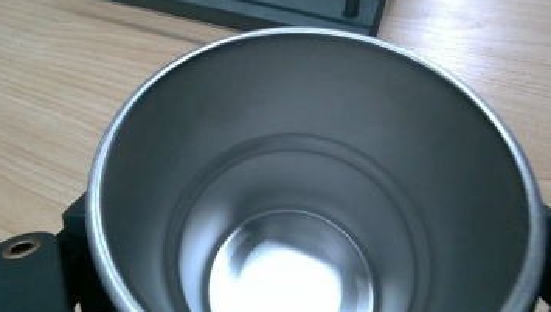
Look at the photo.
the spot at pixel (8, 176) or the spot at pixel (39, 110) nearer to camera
The spot at pixel (8, 176)
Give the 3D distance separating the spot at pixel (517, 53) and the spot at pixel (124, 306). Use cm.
24.6cm
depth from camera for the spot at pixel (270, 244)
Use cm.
12.3cm
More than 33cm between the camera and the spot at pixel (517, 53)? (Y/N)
N
